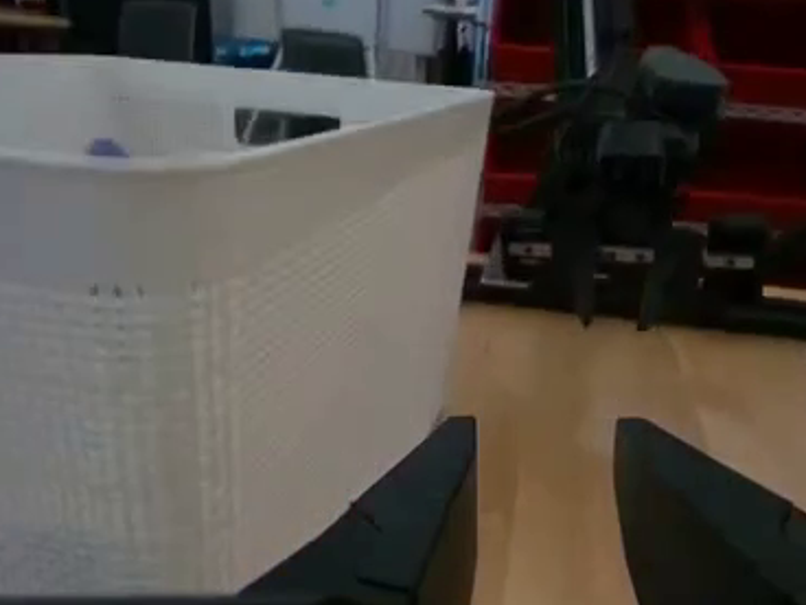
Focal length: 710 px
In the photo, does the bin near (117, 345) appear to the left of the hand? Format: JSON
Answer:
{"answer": true}
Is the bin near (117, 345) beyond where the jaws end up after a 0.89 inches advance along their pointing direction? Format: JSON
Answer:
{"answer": true}
